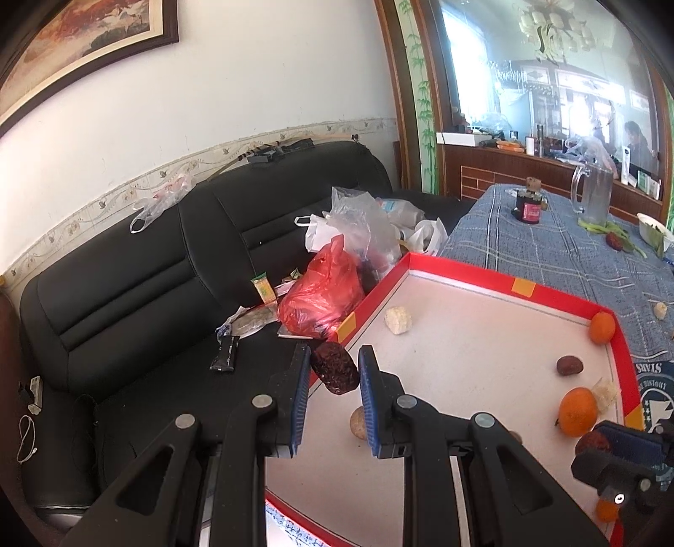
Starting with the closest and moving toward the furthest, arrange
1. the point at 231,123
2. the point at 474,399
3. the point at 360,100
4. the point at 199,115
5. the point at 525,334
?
1. the point at 474,399
2. the point at 525,334
3. the point at 199,115
4. the point at 231,123
5. the point at 360,100

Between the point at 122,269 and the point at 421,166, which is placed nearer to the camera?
the point at 122,269

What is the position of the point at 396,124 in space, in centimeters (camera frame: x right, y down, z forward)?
(42.2, -110.4, 150.7)

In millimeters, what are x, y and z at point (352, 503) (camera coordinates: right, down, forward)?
(10, 117, 102)

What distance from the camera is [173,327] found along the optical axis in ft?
2.339

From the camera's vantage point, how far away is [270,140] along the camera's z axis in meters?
1.065

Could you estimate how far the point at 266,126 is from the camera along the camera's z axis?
1.028 metres

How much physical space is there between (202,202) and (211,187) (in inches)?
2.78

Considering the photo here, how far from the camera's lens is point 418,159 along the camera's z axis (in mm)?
1390

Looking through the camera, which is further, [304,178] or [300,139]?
[300,139]

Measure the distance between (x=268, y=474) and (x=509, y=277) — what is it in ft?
0.872

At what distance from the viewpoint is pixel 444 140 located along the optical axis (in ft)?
3.418

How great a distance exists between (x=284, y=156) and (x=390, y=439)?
1136mm

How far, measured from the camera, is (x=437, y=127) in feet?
3.569

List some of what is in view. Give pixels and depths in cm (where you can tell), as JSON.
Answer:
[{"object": "red-rimmed white tray", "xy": [464, 274], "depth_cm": 25.1}, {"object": "black sofa", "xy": [148, 269], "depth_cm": 68.7}, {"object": "tablecloth", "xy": [548, 248], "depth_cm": 30.6}, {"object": "dark wrinkled date", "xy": [335, 367], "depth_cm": 11.1}, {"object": "glass pitcher", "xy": [594, 196]}, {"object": "jar", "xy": [529, 208], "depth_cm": 38.3}]

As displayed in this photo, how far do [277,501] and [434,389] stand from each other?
123 mm

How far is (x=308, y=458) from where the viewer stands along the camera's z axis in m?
0.127

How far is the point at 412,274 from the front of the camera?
281 millimetres
